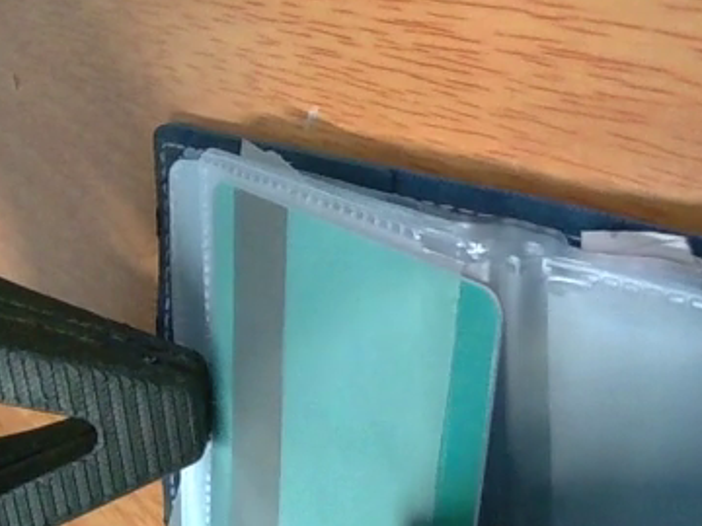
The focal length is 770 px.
What is the distance between the camera and point column 32, row 55? Reply in plain English.
The depth is 17 cm.
Please tell me the depth of point column 121, row 258 as seen from the camera. Reply in plain English.
Looks like 16 cm.
Find the distance between point column 262, row 285 and the camera. Reply in plain English.
It's 11 cm away.
